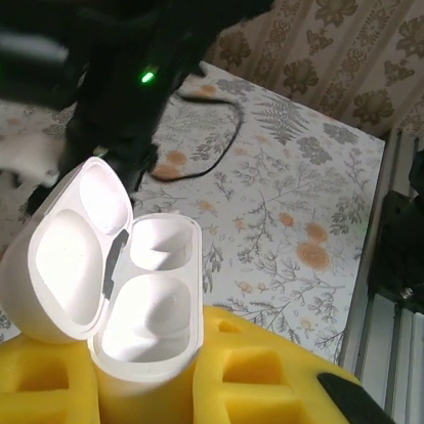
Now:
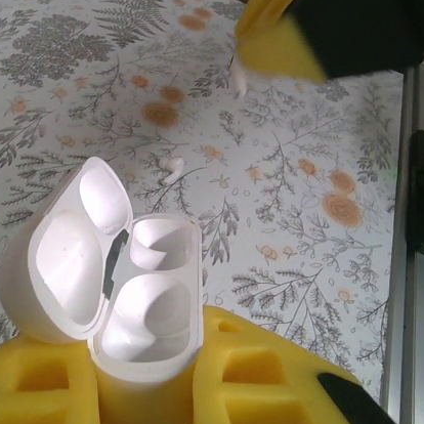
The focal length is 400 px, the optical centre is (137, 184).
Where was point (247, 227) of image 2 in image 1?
[229, 266]
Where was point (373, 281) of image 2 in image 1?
[333, 314]
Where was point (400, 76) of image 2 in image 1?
[382, 143]
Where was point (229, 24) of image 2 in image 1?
[231, 98]
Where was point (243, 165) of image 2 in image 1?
[230, 216]
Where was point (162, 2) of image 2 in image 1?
hidden
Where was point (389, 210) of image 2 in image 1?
[356, 258]
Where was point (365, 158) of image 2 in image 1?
[339, 213]
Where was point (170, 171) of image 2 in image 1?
hidden
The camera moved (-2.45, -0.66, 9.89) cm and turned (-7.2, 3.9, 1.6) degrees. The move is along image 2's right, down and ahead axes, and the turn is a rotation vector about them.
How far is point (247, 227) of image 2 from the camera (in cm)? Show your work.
Same point in image 1: (229, 266)
Lens distortion: small
Corrected for the turn = (229, 266) rotated by (7.2, -3.9, -1.6) degrees = (201, 212)
Shift in x = 201 - 247 = -46 px
Pixels from centre = 201 - 137 = 64 px
Depth = (focal length * move right - pixels from centre * move ahead) / shift = (400 * (-2.45) - 64 * 9.89) / (-46) = (-980 - 632.96) / (-46) = -1612.96 / (-46) = 35.1 cm
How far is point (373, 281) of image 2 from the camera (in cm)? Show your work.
Same point in image 1: (333, 314)
Lens distortion: small
Corrected for the turn = (333, 314) rotated by (7.2, -3.9, -1.6) degrees = (298, 253)
Shift in x = 298 - 373 = -75 px
Pixels from centre = 298 - 137 = 161 px
Depth = (focal length * move right - pixels from centre * move ahead) / shift = (400 * (-2.45) - 161 * 9.89) / (-75) = (-980 - 1592.29) / (-75) = -2572.29 / (-75) = 34.3 cm
